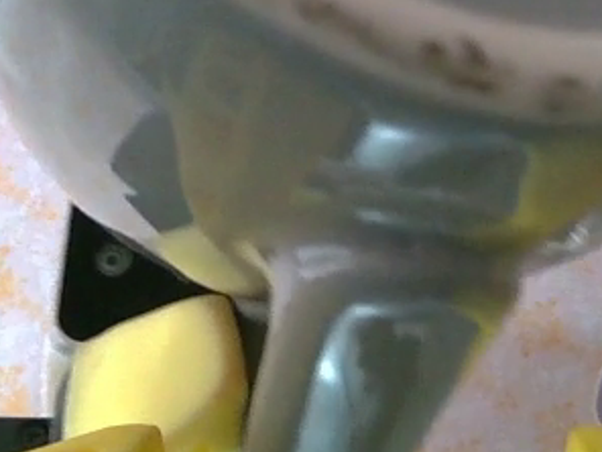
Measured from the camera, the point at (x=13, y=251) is 26.5 inches away.
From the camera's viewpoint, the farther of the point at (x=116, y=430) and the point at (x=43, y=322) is the point at (x=43, y=322).
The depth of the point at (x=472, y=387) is 28.2 inches.
